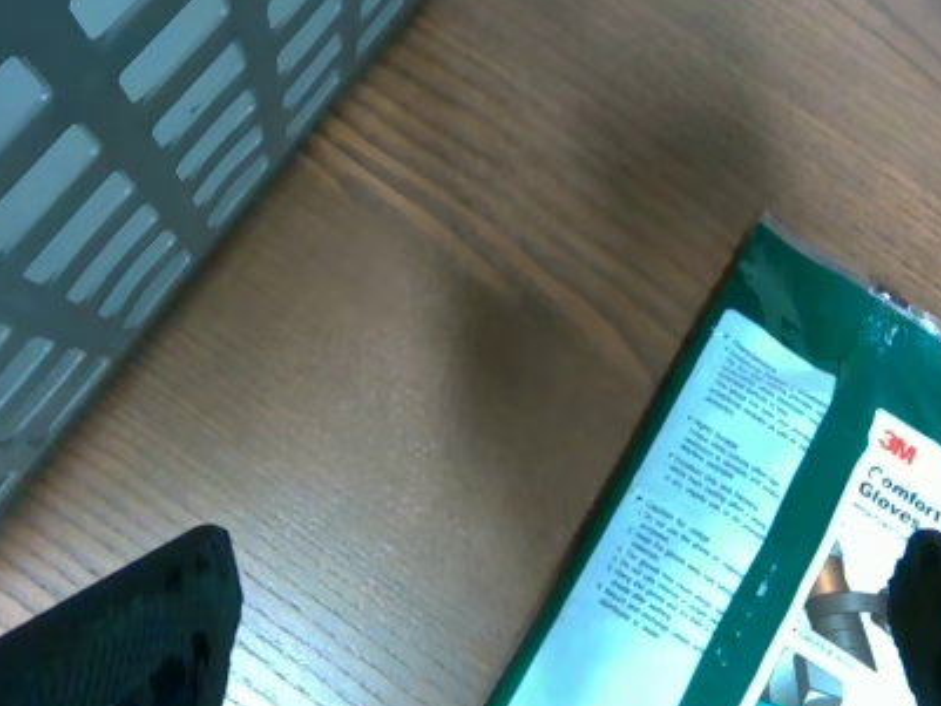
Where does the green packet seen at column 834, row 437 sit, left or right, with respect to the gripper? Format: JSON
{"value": "right"}
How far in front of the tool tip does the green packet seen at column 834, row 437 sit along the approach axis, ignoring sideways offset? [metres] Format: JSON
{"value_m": 0.160}
